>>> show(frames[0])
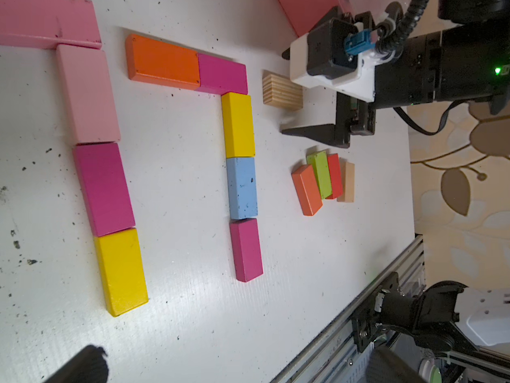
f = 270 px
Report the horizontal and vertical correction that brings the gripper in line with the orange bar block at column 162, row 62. 6.2 cm left, 8.6 cm up.
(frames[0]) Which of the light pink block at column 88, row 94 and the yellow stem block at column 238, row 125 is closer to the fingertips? The light pink block.
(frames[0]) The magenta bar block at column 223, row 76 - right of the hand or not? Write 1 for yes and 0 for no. 0
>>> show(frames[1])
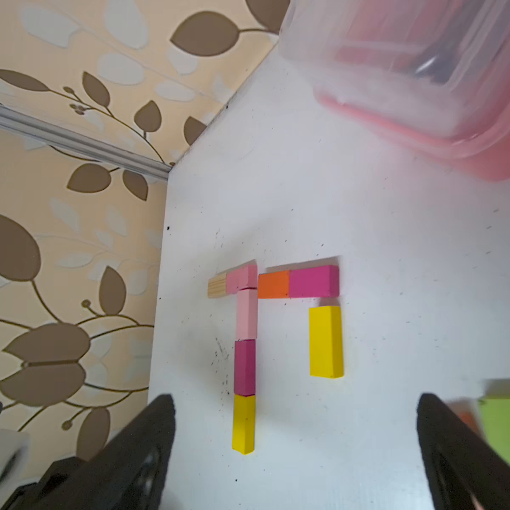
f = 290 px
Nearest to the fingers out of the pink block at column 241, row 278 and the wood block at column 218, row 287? The pink block.
